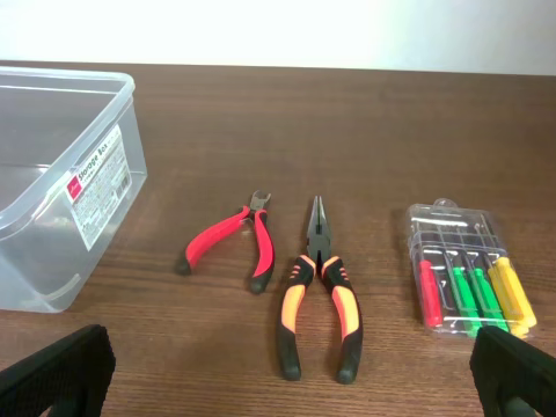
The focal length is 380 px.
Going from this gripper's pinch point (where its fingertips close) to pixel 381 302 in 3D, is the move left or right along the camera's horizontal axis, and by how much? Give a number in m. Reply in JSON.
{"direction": "right", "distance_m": 0.072}

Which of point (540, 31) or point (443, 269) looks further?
point (540, 31)

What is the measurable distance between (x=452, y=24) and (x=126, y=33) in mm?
484

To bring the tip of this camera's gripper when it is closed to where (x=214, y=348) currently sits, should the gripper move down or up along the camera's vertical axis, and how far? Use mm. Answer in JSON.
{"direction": "down", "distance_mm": 57}

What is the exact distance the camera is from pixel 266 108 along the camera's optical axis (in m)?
0.487

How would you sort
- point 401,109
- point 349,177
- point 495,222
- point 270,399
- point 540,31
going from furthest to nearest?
point 540,31 > point 401,109 > point 349,177 > point 495,222 > point 270,399

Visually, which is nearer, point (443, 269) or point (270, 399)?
point (270, 399)

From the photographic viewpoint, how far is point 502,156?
403 mm

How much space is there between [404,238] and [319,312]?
0.106 metres

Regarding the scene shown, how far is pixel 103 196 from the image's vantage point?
0.947 feet

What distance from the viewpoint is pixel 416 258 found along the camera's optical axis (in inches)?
11.20

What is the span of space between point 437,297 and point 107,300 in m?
0.235

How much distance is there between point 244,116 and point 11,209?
309 millimetres

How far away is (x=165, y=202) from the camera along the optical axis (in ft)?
1.158

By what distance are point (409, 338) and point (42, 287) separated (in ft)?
0.786

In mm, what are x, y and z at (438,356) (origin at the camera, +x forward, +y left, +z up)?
(239, -104, -96)

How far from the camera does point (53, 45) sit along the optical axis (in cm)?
59.0

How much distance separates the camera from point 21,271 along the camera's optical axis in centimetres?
22.3

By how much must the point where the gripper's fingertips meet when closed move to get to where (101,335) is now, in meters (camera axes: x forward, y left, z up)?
(-0.002, 0.046, 0.003)

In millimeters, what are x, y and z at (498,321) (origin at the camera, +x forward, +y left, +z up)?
(241, -145, -74)

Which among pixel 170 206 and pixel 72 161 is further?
pixel 170 206

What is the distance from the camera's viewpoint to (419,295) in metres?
0.264

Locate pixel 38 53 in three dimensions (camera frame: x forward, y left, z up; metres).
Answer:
(0.600, 0.377, 0.244)

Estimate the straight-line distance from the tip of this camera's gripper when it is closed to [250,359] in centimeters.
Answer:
16.0

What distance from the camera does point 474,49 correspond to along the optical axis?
55.3cm

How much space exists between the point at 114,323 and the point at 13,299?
0.217ft

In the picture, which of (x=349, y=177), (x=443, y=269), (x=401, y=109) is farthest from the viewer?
(x=401, y=109)
